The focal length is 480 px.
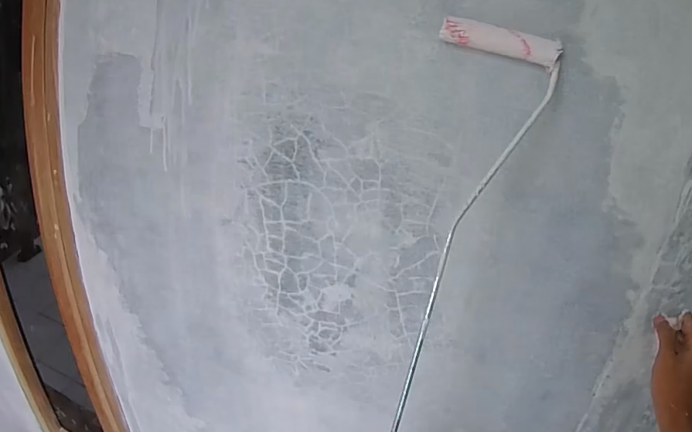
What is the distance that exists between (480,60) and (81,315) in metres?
0.847

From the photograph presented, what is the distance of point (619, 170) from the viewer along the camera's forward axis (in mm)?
437

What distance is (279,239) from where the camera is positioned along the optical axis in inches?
23.73

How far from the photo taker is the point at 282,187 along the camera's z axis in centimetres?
57.2

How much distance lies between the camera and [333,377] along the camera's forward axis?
0.668m

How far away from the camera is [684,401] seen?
352mm

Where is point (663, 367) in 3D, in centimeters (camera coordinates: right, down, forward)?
(30.4, 14.3, 36.8)

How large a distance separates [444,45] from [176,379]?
0.710 metres

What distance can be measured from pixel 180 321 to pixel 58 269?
1.029ft

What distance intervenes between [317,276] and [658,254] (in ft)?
1.376

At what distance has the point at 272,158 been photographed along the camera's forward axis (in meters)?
0.561

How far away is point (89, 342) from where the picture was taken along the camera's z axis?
87.2cm

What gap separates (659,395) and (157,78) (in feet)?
2.250

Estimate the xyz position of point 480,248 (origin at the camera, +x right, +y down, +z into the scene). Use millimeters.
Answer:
(151, 36, 524)

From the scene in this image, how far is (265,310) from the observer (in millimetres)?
659

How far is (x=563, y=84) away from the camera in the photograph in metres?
0.424

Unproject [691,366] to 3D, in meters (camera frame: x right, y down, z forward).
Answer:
(0.333, 0.142, 0.355)

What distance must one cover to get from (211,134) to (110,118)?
0.183 m
